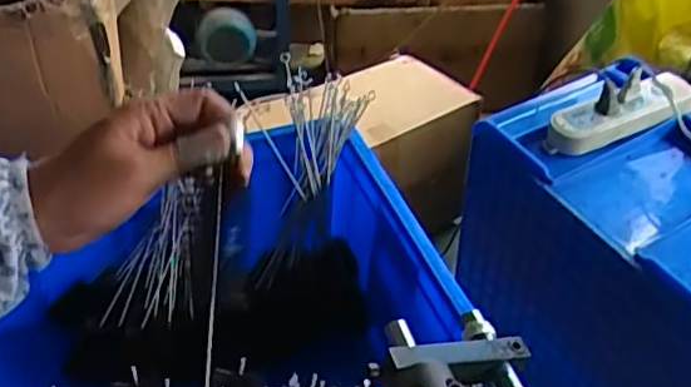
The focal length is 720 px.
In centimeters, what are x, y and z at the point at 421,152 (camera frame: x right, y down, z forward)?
(15.2, -8.2, 142.8)

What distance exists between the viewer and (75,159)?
0.335 metres

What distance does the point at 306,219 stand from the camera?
3.073 feet

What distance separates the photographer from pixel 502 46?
2.194 metres

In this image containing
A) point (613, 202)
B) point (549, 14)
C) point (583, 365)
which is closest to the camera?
point (613, 202)

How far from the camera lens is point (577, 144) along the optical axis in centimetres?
84.7

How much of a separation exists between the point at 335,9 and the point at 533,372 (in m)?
1.341

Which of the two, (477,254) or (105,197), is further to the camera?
(477,254)

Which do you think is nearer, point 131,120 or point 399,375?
point 131,120

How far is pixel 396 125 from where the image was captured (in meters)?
1.414

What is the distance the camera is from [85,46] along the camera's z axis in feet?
3.417

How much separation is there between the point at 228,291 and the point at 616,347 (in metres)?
0.463

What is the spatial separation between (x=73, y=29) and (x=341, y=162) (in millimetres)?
431

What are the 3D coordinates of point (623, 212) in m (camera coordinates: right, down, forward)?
(0.300, 0.020, 0.784)

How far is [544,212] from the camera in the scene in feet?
2.824

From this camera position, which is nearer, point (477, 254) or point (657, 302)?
point (657, 302)

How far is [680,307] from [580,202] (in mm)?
146

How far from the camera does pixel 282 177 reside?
0.910m

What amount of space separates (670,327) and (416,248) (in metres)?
0.267

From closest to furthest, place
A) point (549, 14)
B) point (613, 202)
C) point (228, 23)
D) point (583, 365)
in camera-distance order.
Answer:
point (613, 202), point (583, 365), point (228, 23), point (549, 14)

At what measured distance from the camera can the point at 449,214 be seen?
1.559 meters

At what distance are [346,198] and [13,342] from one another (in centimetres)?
45.4

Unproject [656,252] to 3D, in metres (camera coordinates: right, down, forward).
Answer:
(0.313, 0.059, 0.732)
